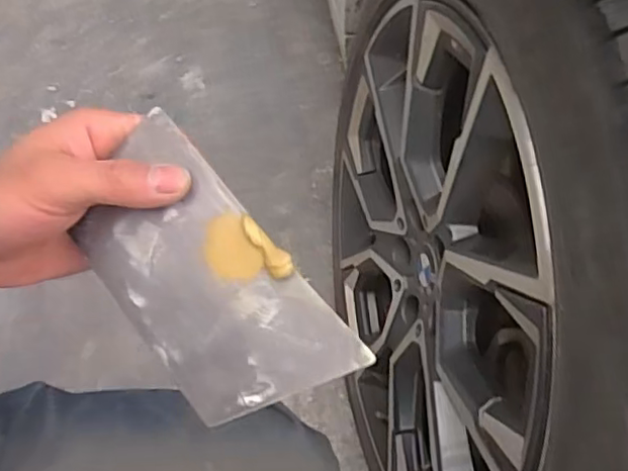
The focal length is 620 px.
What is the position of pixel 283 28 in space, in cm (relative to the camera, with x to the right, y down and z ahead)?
(-6.3, -42.8, 128.2)

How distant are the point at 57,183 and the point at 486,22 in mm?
302

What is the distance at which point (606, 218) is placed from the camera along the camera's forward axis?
0.318 meters

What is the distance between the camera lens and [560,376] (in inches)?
14.26

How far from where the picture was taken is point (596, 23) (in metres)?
0.335

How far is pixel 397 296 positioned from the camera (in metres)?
0.675

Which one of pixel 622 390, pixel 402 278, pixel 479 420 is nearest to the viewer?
pixel 622 390

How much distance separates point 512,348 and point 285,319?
341 mm

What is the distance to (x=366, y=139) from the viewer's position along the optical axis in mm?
763

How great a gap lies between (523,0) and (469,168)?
12.8 centimetres

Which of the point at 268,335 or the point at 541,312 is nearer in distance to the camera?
the point at 268,335

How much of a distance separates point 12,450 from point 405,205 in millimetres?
412

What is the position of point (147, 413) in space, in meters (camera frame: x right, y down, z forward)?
(-0.131, 0.140, 0.480)

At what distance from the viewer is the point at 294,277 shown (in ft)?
0.805

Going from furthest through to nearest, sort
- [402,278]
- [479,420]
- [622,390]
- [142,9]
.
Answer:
[142,9]
[402,278]
[479,420]
[622,390]

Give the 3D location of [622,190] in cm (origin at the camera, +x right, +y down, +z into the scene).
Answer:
(15.0, -2.2, 31.3)

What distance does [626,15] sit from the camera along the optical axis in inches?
12.96

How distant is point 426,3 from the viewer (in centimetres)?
52.4

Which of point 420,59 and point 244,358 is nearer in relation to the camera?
point 244,358

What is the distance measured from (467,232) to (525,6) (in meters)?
0.190

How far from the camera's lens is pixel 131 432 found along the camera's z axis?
1.524 ft

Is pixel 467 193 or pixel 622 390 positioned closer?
pixel 622 390

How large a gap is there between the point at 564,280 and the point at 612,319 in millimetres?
33
